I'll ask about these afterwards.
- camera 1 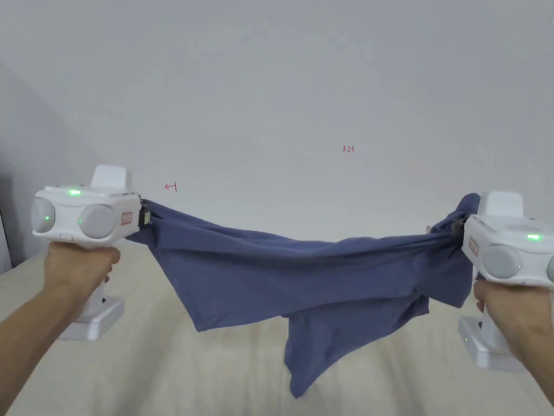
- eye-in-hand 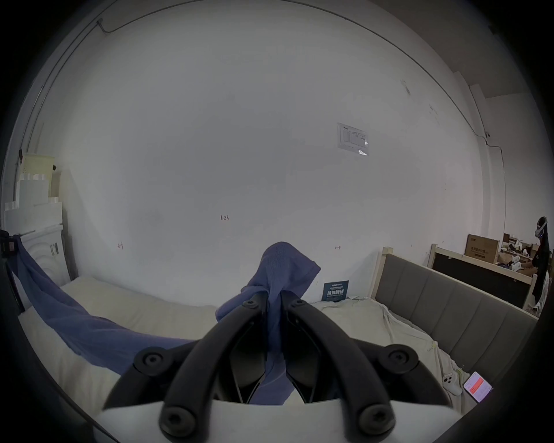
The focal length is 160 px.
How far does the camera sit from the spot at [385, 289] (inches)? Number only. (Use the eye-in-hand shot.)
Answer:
30.5
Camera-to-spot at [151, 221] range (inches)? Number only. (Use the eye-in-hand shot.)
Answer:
26.3
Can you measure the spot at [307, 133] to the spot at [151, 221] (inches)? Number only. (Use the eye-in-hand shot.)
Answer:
36.0
